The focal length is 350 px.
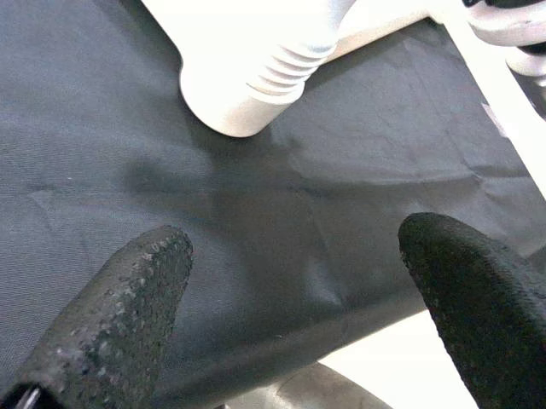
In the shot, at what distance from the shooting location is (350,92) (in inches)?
13.20

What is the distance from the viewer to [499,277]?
6.8 cm

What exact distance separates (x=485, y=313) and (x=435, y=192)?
0.308 metres

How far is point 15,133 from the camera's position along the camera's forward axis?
6.22 inches

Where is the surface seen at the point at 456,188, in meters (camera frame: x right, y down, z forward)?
(0.195, -0.015, 0.377)

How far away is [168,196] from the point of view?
190 mm

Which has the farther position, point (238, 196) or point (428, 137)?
point (428, 137)

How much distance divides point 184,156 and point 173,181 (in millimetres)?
19

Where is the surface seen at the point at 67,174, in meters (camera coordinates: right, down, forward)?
(-0.098, -0.013, 0.164)

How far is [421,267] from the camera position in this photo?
88mm

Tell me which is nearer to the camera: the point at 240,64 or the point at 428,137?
the point at 240,64

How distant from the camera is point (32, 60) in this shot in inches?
6.92

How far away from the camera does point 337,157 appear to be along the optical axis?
289 millimetres

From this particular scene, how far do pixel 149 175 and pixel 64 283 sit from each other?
6.7cm

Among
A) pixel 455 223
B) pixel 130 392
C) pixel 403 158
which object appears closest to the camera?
pixel 130 392

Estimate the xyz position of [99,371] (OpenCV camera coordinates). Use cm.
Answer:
(-2.9, 2.8, 5.7)

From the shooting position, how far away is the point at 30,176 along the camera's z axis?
0.506ft

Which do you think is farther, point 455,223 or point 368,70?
point 368,70

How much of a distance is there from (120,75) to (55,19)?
0.043m

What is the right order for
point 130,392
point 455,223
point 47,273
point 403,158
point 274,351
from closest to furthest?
point 130,392 < point 455,223 < point 47,273 < point 274,351 < point 403,158

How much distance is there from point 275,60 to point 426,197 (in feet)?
0.770

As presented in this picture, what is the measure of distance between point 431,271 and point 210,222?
0.450 feet

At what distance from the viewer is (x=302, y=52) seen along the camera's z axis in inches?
6.31
